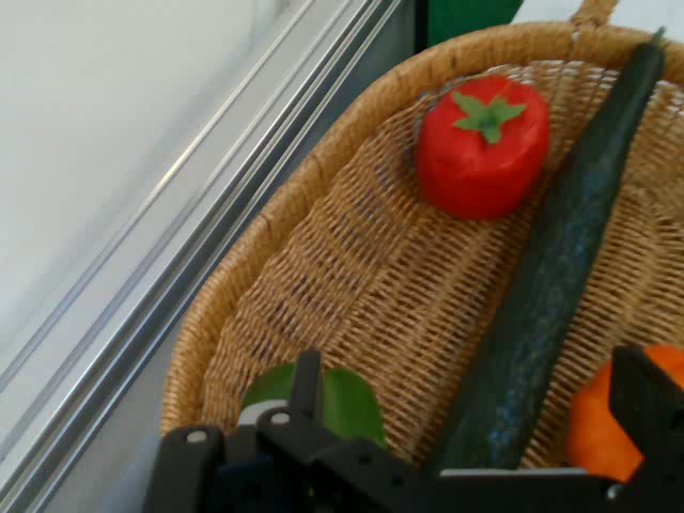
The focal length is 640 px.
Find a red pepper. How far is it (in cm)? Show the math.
Location: (481, 144)
Edges: (464, 219), (500, 74)
Size in the image = sqrt((500 - 464)^2 + (219 - 74)^2) = 149 px
Actual size: about 8.0 cm
Distance from the camera = focal length * actual size / size in the image = 640 * 8.0 / 149 = 34.4 cm
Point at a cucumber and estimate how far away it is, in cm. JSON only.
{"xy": [556, 277], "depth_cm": 31.0}
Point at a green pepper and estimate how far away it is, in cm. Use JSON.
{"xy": [346, 404], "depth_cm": 27.8}
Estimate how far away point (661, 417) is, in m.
0.14
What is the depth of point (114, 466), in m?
0.45
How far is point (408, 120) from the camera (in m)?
0.37
